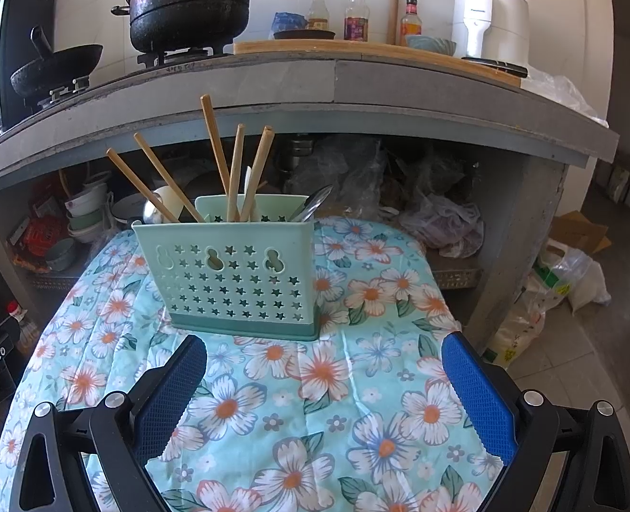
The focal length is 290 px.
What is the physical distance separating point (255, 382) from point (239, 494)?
0.110 meters

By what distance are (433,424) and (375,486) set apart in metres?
0.082

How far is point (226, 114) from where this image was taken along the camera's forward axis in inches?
13.00

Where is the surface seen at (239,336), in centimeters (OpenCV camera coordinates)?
(-8.4, 8.9, 30.9)

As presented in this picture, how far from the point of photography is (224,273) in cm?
27.4

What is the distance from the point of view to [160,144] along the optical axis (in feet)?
1.278

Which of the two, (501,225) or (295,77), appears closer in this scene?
(295,77)

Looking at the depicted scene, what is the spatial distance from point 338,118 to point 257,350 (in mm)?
314

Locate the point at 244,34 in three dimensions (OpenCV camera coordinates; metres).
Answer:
(-0.220, -0.664, 0.674)

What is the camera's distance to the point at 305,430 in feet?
0.735

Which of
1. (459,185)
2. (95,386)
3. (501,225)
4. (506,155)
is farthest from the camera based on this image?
(459,185)

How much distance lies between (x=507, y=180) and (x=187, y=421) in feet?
2.148

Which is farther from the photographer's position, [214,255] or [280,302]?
[280,302]

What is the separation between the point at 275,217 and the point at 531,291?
769mm

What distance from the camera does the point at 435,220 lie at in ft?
2.046

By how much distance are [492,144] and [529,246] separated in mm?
295

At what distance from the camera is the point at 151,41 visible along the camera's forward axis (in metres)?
0.387

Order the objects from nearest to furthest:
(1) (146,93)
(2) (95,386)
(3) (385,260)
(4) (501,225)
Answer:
(2) (95,386) → (1) (146,93) → (3) (385,260) → (4) (501,225)

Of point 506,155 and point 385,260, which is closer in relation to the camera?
point 385,260

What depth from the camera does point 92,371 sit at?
250 mm

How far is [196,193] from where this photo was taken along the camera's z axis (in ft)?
2.136

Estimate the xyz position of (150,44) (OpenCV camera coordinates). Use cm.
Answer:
(-33.3, -42.1, 39.9)

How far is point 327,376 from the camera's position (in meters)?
0.273
